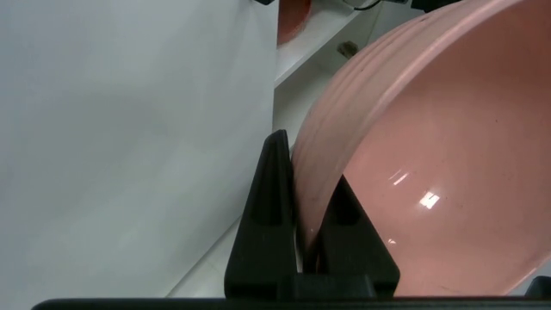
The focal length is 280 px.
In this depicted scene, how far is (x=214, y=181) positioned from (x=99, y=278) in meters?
0.16

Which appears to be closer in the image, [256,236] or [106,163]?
[256,236]

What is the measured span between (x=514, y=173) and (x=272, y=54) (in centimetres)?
24.1

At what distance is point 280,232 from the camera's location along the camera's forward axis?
0.07 m

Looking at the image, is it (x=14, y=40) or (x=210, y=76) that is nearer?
(x=14, y=40)

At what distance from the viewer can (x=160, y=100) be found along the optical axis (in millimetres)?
216

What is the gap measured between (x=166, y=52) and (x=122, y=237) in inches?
7.49

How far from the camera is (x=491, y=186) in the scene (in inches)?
5.58

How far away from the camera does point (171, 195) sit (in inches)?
12.16

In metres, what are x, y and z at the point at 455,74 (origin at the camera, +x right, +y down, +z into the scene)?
(0.079, -0.037, 0.121)

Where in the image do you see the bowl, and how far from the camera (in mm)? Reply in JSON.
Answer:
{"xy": [430, 155], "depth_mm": 145}

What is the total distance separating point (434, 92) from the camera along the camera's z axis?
0.421 feet

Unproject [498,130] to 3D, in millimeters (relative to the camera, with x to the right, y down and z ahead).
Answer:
(107, -14, 132)

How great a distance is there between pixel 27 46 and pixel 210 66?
0.418ft

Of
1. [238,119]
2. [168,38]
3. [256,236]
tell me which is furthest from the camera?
[238,119]

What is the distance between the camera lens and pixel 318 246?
0.08 meters

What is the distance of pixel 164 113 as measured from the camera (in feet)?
0.75

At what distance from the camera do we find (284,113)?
0.70 metres
